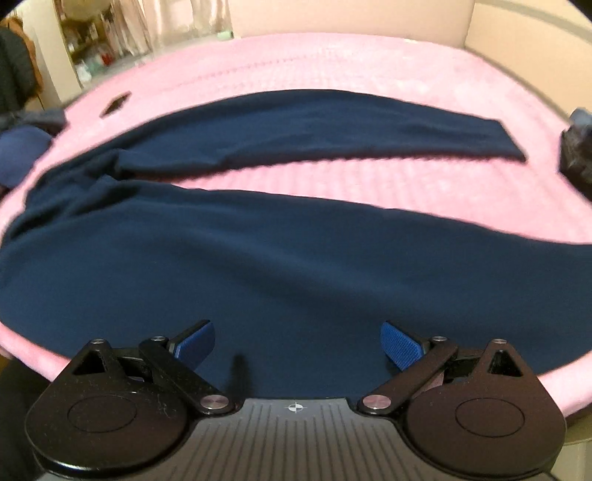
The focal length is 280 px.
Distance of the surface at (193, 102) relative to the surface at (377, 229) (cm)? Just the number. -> 51.0
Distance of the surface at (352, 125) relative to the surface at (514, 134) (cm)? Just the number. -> 31.3
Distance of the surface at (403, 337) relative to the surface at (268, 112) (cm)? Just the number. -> 36.7
